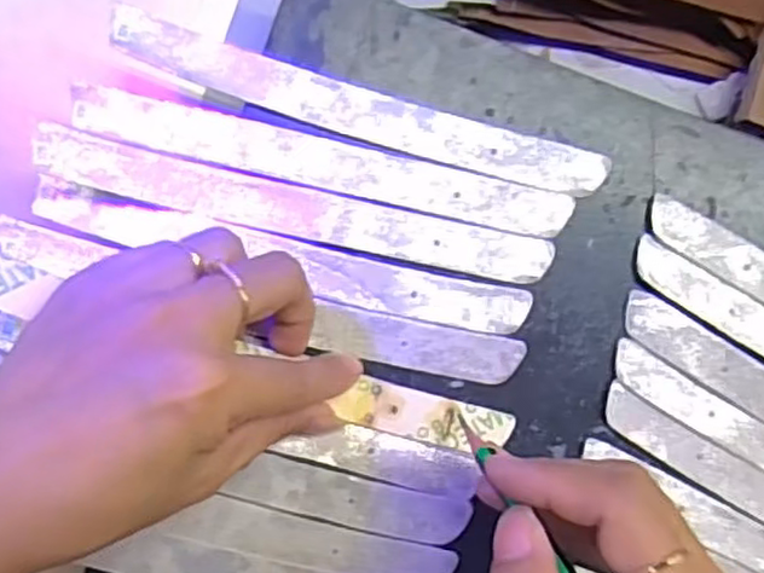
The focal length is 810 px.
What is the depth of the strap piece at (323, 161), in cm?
30.1
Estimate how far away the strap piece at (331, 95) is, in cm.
30.3
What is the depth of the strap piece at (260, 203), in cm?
29.8
